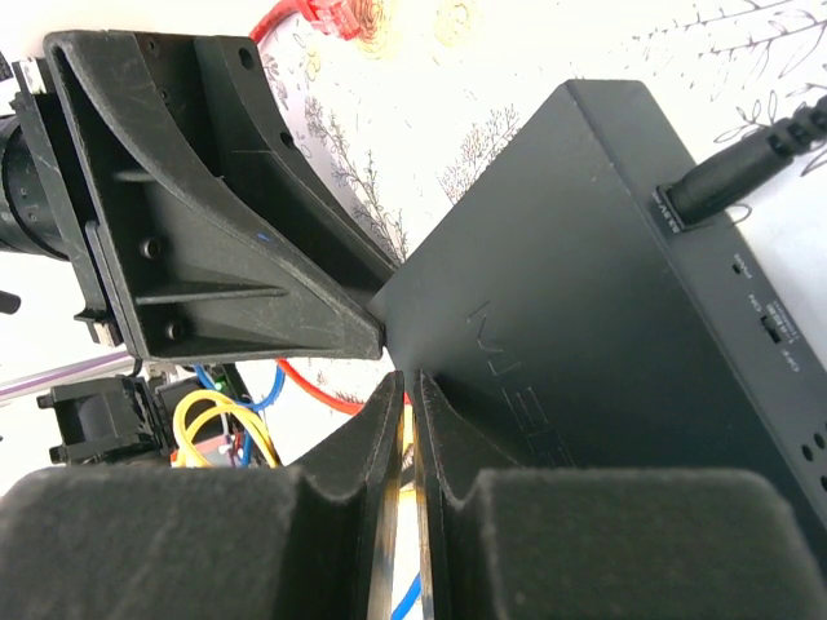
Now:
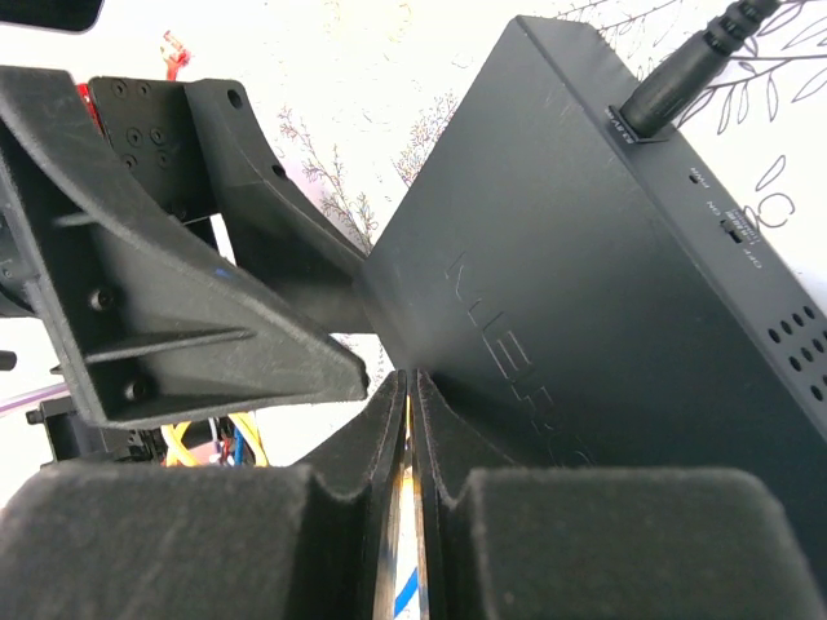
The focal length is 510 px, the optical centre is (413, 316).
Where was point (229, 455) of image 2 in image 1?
[239, 447]
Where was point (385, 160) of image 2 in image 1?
[428, 174]
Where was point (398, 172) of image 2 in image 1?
[443, 187]
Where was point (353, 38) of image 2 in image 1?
[397, 36]
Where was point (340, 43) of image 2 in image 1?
[382, 41]
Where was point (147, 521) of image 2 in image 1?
on the gripper
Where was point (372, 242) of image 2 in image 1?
[408, 258]
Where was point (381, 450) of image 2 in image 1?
on the gripper
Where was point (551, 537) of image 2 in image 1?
on the gripper
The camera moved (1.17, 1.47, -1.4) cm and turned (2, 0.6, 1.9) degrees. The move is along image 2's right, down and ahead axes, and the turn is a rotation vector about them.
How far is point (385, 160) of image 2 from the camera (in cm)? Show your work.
In image 1: (428, 174)
Lens distortion: small
Corrected for the turn = (428, 174) rotated by (-2, -0.6, -1.9) degrees = (418, 193)
Disparity in x = 418 - 385 = 33 px
Pixels from centre = 418 - 413 = 5 px
Depth = (focal length * move right - pixels from centre * move ahead) / disparity = (510 * 1.17 - 5 * (-1.4)) / 33 = (596.7 - (-7)) / 33 = 603.7 / 33 = 18.3 cm
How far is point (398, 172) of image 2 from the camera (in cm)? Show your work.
In image 1: (443, 187)
Lens distortion: small
Corrected for the turn = (443, 187) rotated by (-2, -0.6, -1.9) degrees = (433, 205)
Disparity in x = 433 - 398 = 35 px
Pixels from centre = 433 - 413 = 20 px
Depth = (focal length * move right - pixels from centre * move ahead) / disparity = (510 * 1.17 - 20 * (-1.4)) / 35 = (596.7 - (-28)) / 35 = 624.7 / 35 = 17.8 cm
